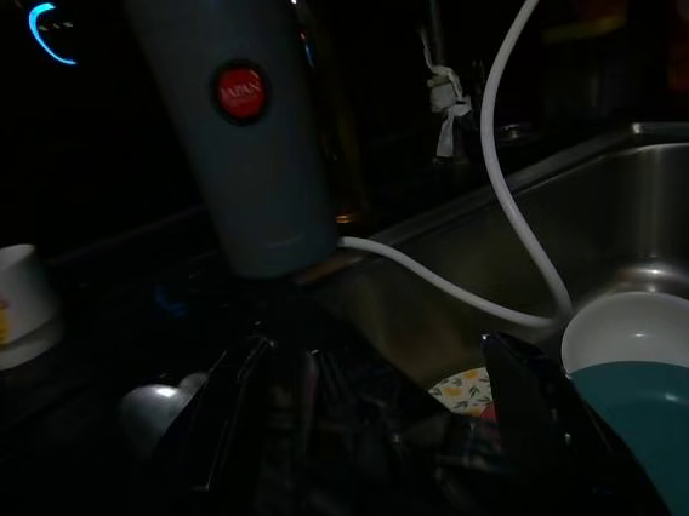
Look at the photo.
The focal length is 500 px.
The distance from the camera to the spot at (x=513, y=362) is 9.5cm.
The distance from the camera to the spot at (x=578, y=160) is 57.8cm.
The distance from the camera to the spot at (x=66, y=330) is 43.8cm.
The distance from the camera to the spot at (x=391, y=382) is 27.1cm.
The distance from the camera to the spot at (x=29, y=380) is 38.0cm.
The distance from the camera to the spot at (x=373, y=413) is 25.2cm.
